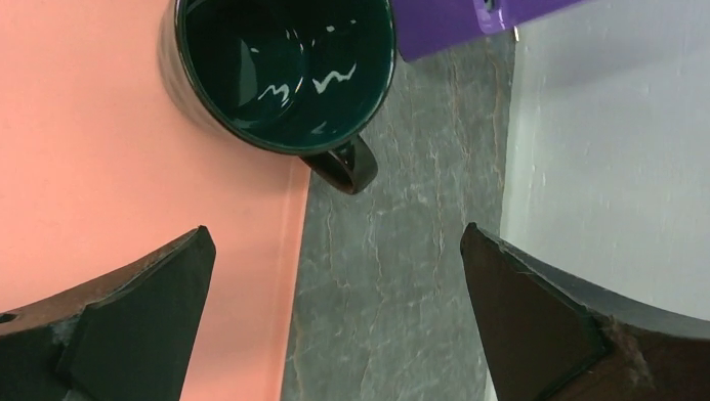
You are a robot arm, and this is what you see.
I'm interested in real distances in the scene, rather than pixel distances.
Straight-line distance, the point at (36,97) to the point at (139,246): 8.4 centimetres.
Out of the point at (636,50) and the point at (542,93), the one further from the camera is the point at (542,93).
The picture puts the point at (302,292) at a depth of 28.2 centimetres.
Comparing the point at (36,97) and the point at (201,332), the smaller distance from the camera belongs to the point at (36,97).
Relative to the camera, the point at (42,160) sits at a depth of 19.7 centimetres.
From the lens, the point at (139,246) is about 22.5 centimetres away.
